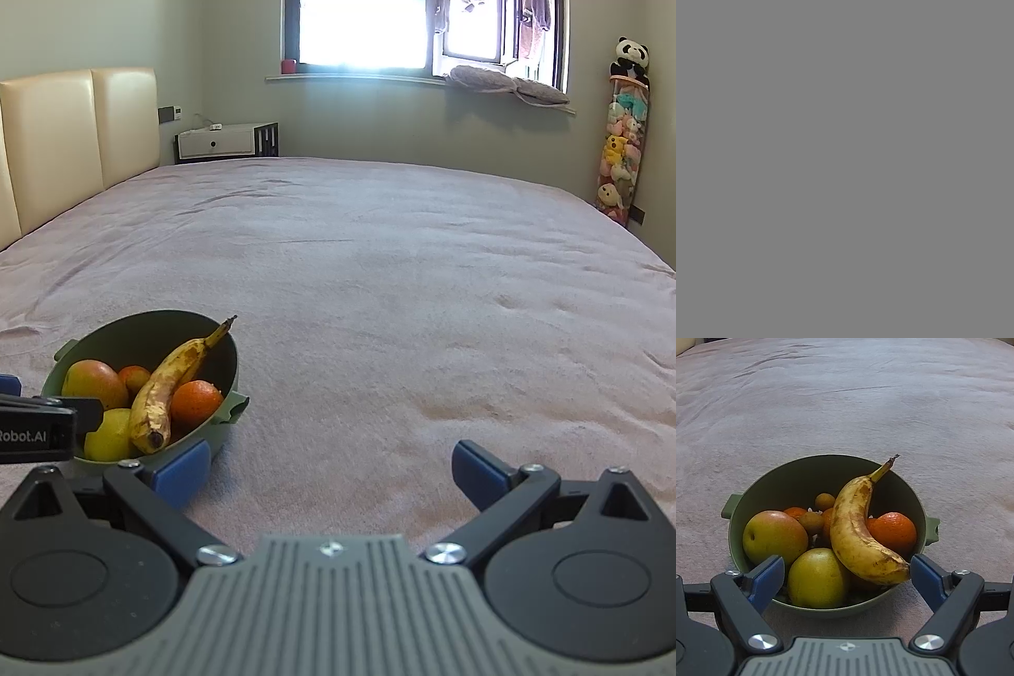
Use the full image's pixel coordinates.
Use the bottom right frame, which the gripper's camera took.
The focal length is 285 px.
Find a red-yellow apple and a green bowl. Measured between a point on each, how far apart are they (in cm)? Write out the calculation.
Red-yellow apple: at (773, 537), depth ≈ 26.0 cm
Green bowl: at (770, 485), depth ≈ 32.4 cm
Offset in the image plane ≈ 5.4 cm
Depth offset = 32.4 − 26.0 = 6.4 cm
Straight-line distance = √(offset in the image plane² + depth offset²) = √(5.4² + 6.4²) = 8.4 cm
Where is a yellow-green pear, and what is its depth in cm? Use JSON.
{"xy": [817, 576], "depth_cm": 24.9}
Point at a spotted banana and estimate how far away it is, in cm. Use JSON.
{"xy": [855, 531], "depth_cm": 26.2}
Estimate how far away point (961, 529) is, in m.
0.347
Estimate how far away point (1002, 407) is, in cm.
62.1
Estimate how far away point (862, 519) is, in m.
0.285
